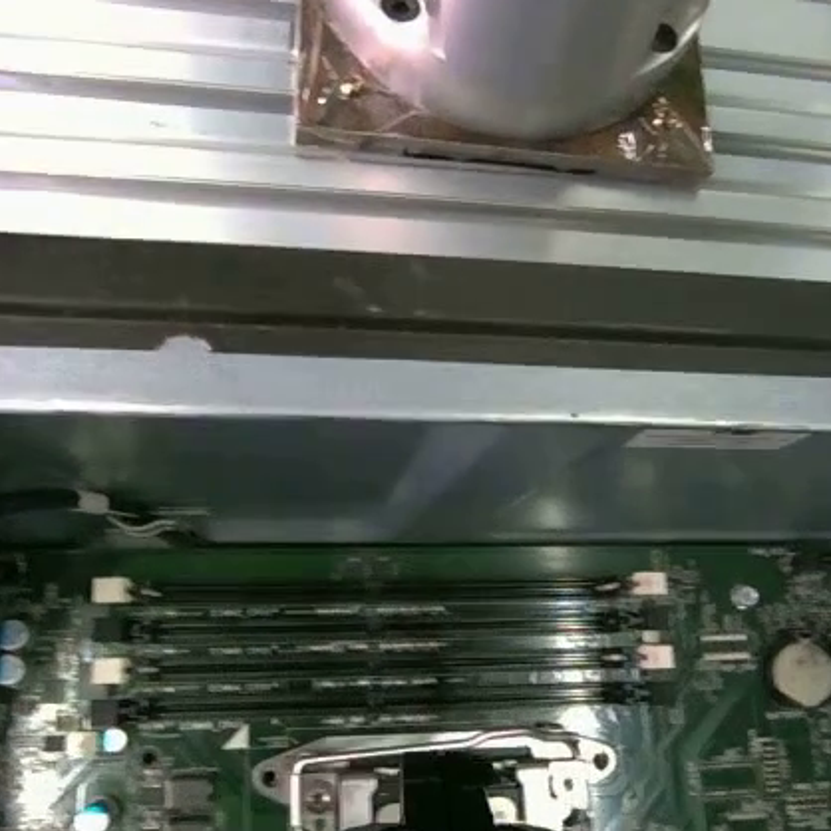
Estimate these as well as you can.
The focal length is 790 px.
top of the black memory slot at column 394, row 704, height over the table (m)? 0.020
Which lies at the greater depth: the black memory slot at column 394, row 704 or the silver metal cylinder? silver metal cylinder
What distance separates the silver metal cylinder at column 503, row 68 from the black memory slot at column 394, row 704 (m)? 0.206
